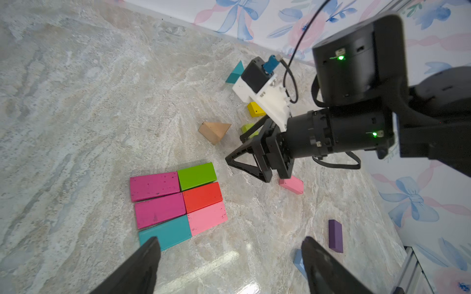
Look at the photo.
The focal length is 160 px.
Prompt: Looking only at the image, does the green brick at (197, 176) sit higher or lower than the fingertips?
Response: In the image, the green brick at (197, 176) appears higher than the fingertips.

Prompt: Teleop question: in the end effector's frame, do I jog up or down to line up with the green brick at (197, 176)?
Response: It's down in the gripper's frame.

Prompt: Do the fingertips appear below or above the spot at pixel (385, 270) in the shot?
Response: The fingertips appear above the spot at pixel (385, 270) in the shot.

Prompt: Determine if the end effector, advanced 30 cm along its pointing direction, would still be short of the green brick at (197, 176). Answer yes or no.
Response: No.

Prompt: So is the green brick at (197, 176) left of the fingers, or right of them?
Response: Hmm, left.

